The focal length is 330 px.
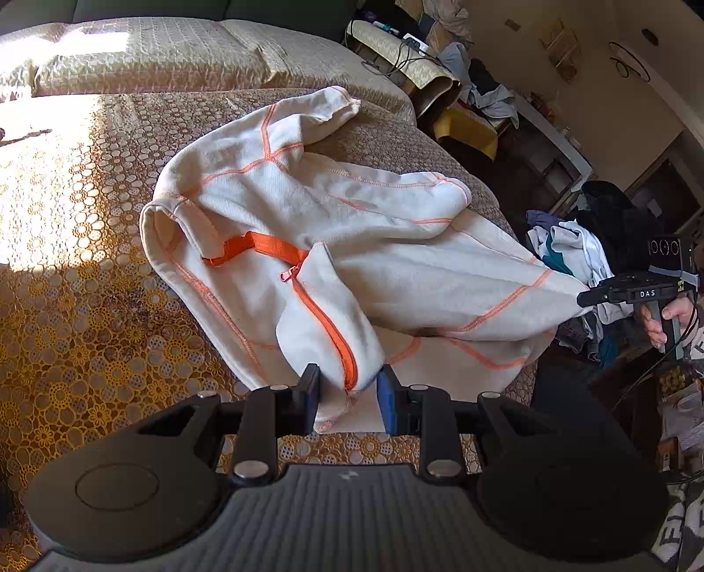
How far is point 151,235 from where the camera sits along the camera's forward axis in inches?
8.41

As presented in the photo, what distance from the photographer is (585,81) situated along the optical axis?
2835 millimetres

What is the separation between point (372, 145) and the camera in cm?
56.0

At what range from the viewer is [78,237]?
0.213 m

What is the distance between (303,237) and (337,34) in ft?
5.088

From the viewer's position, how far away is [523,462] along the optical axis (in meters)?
0.057

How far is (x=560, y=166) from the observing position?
3.357 meters

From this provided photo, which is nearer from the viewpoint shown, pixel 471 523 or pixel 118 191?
pixel 471 523

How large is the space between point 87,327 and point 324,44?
1448 mm

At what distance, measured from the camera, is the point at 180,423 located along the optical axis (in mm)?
78

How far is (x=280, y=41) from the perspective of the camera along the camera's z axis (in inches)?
35.84

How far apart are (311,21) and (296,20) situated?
8.3 cm

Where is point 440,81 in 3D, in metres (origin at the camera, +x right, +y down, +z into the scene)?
(0.387, -0.886, 1.132)

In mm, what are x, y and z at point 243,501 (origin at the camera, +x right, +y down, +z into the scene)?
(-20, 40, 52)

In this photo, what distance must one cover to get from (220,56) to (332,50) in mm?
664

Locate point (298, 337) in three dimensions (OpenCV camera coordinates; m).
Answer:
(-0.025, 0.022, 0.168)

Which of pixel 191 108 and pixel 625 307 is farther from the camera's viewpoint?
pixel 625 307

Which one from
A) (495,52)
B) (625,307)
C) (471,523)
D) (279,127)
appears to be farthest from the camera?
(495,52)

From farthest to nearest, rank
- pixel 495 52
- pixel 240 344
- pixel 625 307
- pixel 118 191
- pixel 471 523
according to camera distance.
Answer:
pixel 495 52 → pixel 625 307 → pixel 118 191 → pixel 240 344 → pixel 471 523

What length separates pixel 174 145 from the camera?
1.071 ft

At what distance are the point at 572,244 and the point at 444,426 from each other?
767mm

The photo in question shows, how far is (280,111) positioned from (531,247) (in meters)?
0.673

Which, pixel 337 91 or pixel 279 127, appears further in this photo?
pixel 337 91
